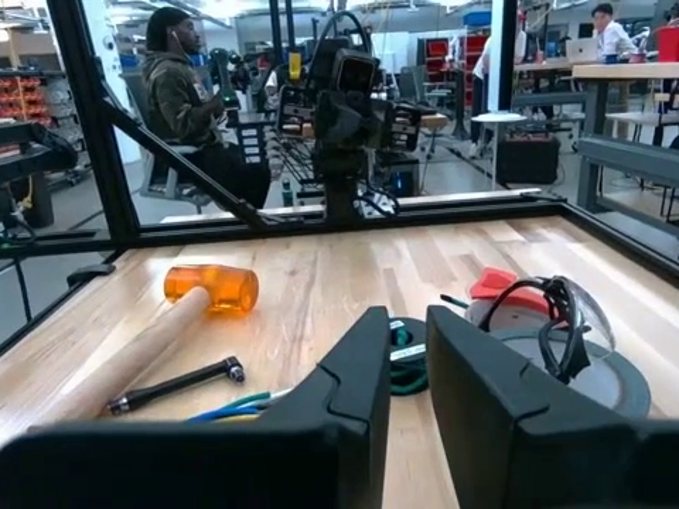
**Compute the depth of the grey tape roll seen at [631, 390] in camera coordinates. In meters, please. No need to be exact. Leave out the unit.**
0.24

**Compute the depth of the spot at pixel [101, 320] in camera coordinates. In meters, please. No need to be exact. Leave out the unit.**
0.53

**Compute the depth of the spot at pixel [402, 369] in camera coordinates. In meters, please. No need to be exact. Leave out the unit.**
0.38

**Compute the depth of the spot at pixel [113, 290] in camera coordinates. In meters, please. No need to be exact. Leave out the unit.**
0.61

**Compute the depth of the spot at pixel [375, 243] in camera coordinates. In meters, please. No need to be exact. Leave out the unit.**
0.69

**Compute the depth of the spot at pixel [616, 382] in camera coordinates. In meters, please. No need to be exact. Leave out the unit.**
0.24

